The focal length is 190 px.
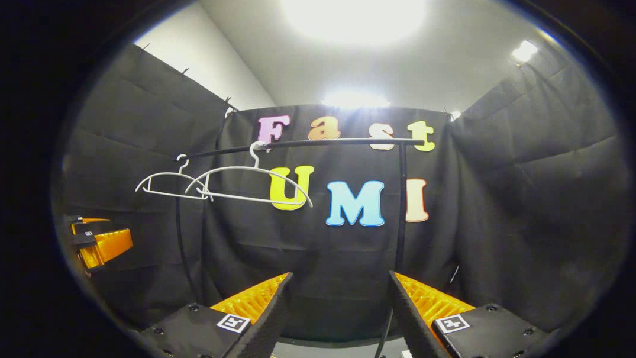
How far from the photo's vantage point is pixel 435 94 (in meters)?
2.387

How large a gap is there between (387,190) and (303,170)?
0.547 metres

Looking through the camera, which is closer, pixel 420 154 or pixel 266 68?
pixel 420 154

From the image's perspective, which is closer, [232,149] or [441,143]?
[232,149]

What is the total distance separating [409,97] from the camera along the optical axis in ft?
8.730

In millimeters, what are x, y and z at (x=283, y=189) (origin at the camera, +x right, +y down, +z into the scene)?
(-217, 73, 1180)

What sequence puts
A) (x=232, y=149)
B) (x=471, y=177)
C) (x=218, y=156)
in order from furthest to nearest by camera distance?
1. (x=218, y=156)
2. (x=471, y=177)
3. (x=232, y=149)

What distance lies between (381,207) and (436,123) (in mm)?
836

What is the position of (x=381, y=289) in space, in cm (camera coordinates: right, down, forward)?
(34.6, 71.4, 87.1)

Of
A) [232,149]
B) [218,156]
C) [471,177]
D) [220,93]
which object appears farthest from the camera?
[220,93]

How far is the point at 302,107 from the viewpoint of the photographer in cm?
143.8

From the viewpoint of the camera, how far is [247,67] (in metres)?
2.459

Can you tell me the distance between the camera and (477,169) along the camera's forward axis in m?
0.785

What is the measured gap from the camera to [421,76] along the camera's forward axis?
212.9cm

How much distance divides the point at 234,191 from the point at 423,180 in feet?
4.012

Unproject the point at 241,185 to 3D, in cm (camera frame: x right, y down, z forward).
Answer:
(-52.4, 4.1, 122.6)

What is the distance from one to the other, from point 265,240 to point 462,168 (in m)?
1.313

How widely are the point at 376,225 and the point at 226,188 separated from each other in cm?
100.6

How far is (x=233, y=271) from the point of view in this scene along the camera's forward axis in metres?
0.988

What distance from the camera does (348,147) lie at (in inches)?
48.15

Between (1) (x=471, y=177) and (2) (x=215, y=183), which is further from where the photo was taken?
(2) (x=215, y=183)

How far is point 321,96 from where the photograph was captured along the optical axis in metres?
3.109

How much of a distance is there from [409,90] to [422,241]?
274.4cm
